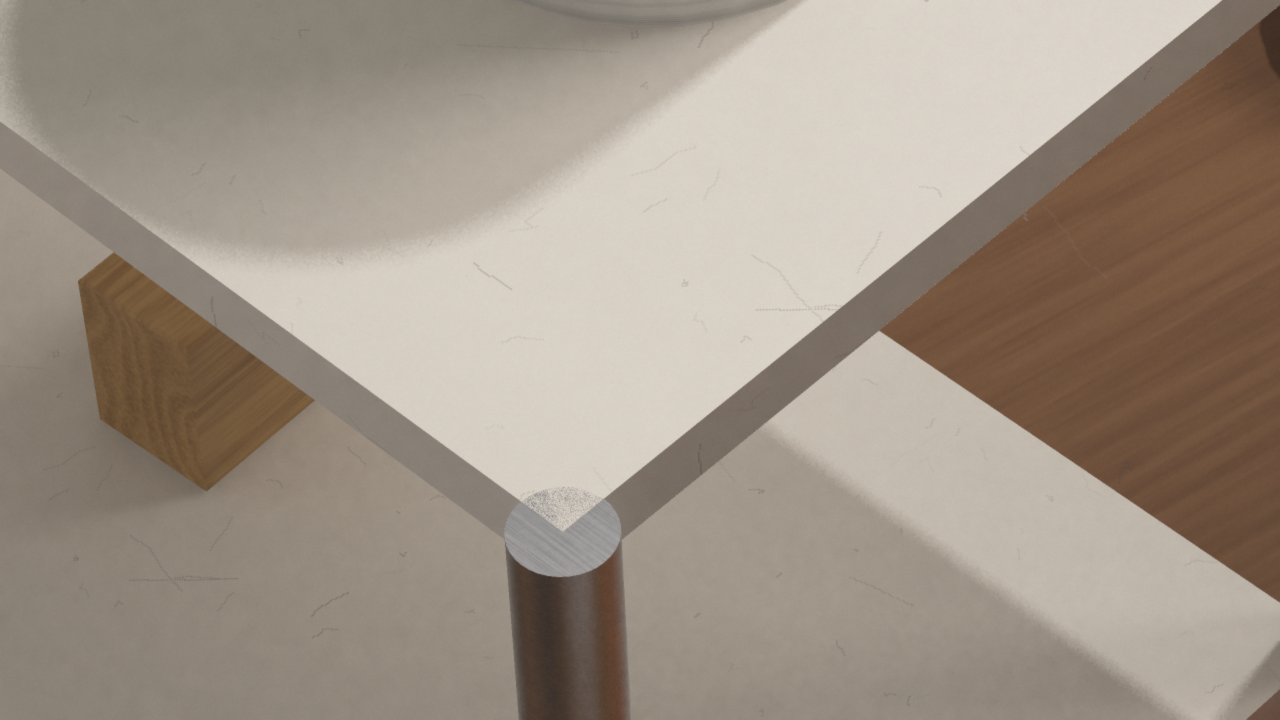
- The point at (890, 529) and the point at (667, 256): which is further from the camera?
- the point at (890, 529)
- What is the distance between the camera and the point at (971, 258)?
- around 115 cm
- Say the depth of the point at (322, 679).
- around 106 cm
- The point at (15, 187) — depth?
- around 115 cm
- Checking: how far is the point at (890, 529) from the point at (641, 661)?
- around 6 cm
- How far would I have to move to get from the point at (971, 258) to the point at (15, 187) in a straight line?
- around 20 cm
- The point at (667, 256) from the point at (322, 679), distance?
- around 24 cm
